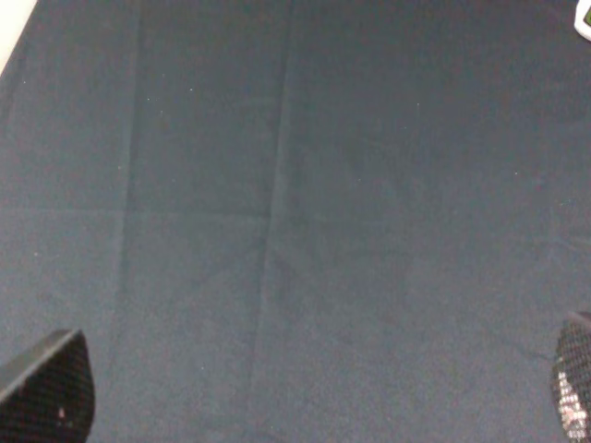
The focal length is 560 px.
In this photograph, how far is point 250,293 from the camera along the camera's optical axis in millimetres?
366

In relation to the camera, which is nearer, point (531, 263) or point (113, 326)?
point (113, 326)

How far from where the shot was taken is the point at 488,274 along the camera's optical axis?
383 mm

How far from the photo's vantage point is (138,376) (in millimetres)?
336

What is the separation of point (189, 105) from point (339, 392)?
0.247 meters

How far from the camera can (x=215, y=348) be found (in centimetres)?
34.6

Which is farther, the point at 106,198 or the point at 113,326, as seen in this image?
the point at 106,198

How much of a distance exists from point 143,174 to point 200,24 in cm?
16.3

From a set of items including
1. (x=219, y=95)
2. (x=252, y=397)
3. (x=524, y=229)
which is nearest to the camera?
(x=252, y=397)

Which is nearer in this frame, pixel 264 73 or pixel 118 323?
pixel 118 323

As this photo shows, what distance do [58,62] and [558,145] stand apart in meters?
0.404

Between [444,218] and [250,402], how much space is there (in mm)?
187

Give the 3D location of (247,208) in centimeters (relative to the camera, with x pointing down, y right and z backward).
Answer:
(-0.7, -3.3, -39.9)

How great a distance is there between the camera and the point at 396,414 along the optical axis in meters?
0.333

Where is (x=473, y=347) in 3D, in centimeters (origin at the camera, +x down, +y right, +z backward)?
(8.1, 11.3, -35.6)

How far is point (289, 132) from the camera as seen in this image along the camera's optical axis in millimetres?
437

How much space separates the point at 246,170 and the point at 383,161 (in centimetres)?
10.5

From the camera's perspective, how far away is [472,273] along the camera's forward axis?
0.383m

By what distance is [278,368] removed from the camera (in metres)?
0.342

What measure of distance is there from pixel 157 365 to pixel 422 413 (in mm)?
160

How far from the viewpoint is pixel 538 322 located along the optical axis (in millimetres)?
367

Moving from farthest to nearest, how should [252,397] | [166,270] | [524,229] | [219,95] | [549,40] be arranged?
[549,40] > [219,95] > [524,229] > [166,270] > [252,397]

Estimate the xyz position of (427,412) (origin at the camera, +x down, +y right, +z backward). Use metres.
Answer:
(0.115, 0.078, -0.334)
